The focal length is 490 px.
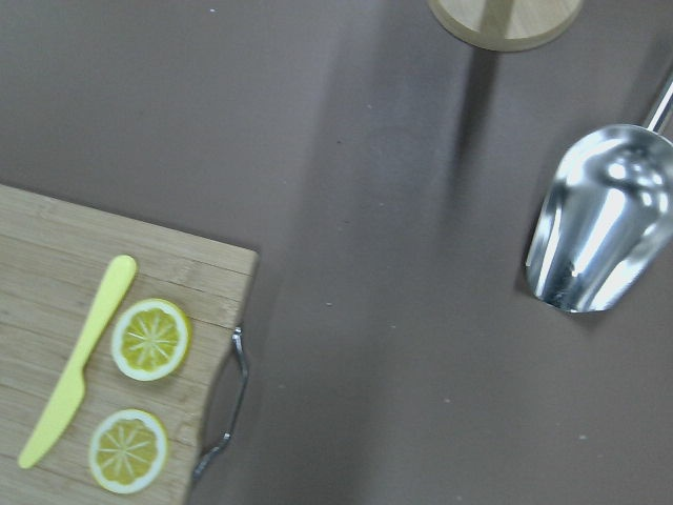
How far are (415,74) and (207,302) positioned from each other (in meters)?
0.27

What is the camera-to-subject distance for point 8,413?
37.4cm

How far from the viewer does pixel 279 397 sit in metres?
0.38

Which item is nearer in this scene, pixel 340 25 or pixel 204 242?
pixel 204 242

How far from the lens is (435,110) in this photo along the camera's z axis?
434mm

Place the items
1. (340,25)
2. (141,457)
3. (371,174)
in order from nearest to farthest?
1. (141,457)
2. (371,174)
3. (340,25)

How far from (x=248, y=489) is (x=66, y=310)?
0.20 metres

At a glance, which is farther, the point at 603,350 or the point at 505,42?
the point at 505,42

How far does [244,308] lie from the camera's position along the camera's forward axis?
15.56 inches

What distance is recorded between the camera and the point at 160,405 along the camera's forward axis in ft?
1.22

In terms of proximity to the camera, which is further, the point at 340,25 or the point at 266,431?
the point at 340,25

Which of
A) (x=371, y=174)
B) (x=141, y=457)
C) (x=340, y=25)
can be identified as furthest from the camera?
(x=340, y=25)

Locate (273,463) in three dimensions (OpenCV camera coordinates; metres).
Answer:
(-0.049, 0.162, 0.371)

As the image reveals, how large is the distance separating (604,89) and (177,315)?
41.1cm

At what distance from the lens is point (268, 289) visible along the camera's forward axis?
40.4cm

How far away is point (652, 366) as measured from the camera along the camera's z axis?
0.38 meters

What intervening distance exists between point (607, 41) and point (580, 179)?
163 millimetres

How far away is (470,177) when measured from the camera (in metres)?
0.42

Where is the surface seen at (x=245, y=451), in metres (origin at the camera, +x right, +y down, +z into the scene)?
(-0.071, 0.155, 0.374)

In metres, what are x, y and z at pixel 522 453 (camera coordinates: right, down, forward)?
(0.138, 0.153, 0.365)

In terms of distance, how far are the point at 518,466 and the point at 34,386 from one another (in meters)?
0.38

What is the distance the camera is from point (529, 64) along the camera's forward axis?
44.0cm

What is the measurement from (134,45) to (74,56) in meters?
0.06
